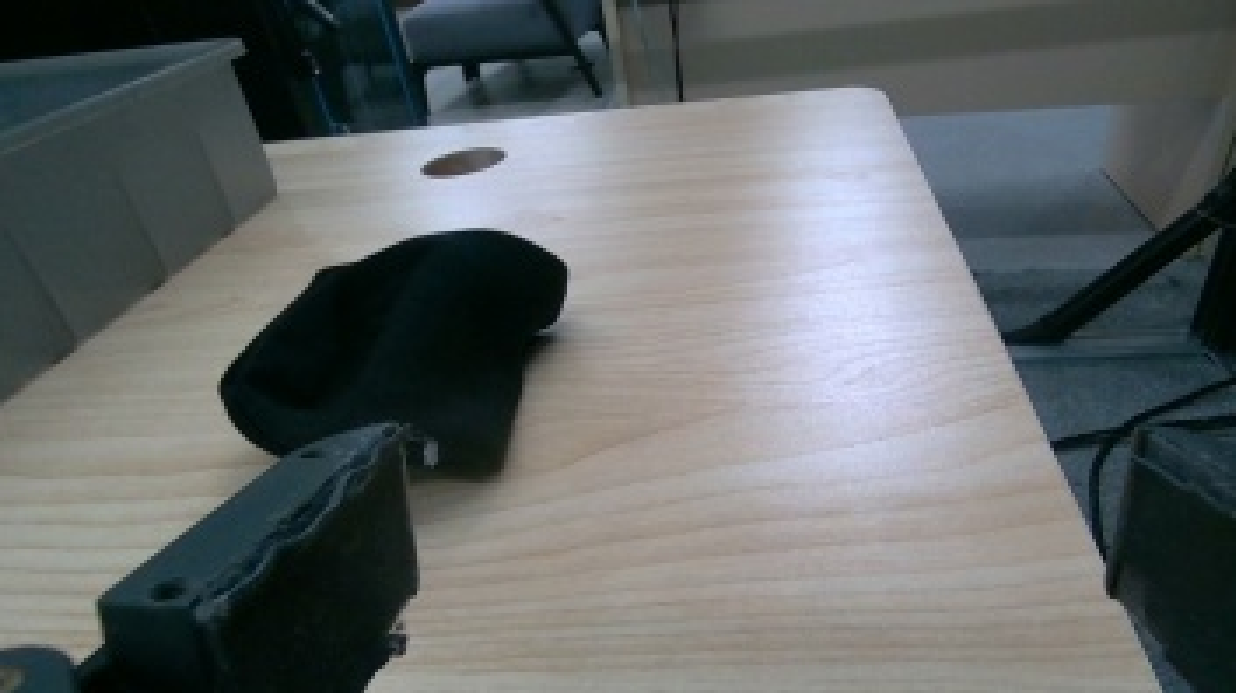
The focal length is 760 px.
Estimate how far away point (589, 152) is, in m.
0.44
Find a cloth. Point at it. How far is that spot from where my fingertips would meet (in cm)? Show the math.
Where the fingertips would meet: at (759, 456), depth ~ 11.2 cm
Cloth: at (404, 344), depth ~ 20.6 cm
Ahead = object depth - fingertip depth = 20.6 - 11.2 = 9.4 cm
Right of the fingertips ~ -8.9 cm
Down from the fingertips ~ -2.5 cm
Distance = sqrt(ahead**2 + right**2 + down**2) = sqrt(9.4**2 + (-8.9)**2 + (-2.5)**2) = 13.2 cm
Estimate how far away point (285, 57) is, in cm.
105.4
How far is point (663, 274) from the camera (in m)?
0.30
